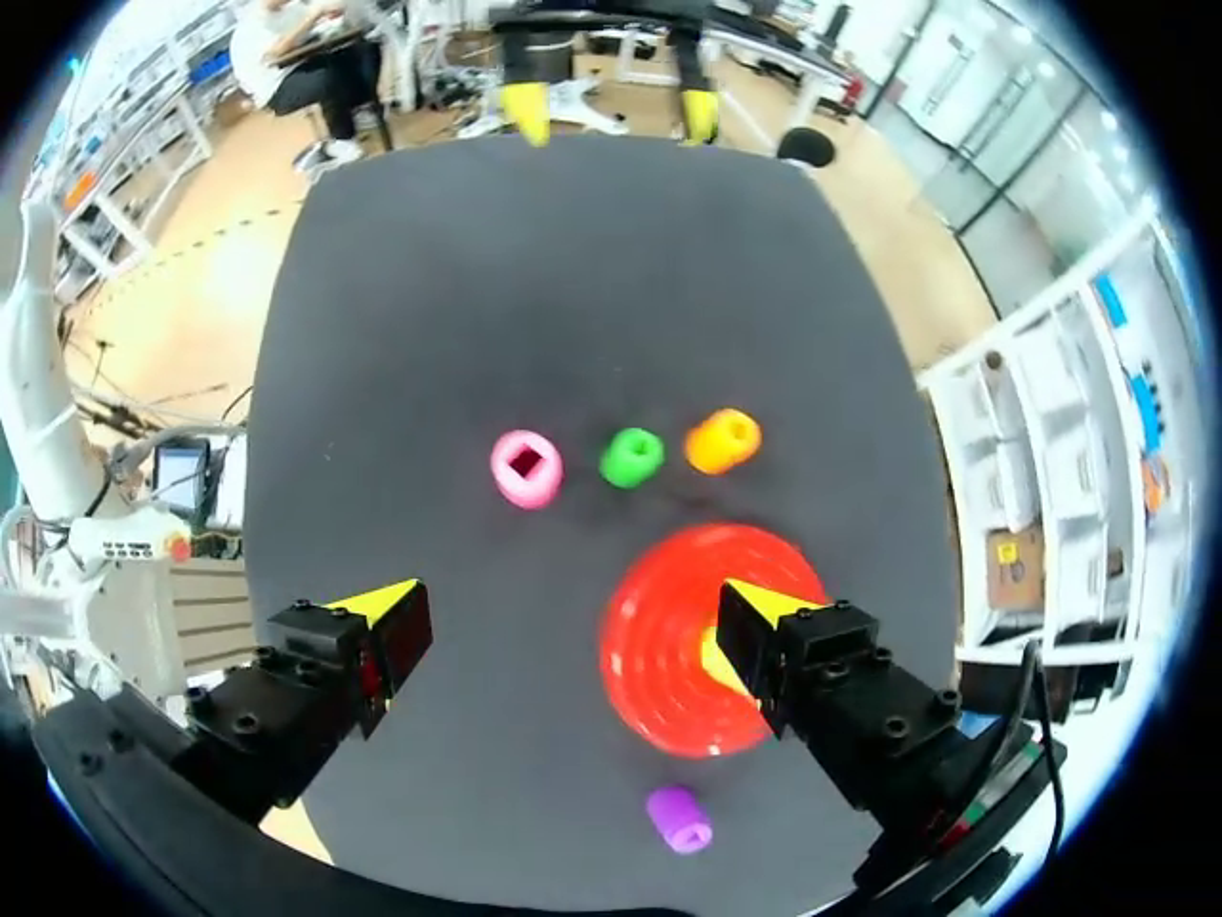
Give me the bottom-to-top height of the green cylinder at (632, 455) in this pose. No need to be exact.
51 millimetres
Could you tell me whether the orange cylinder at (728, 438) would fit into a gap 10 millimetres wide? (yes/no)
no
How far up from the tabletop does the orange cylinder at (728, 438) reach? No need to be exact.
50 millimetres
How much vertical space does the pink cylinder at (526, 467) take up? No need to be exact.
51 millimetres
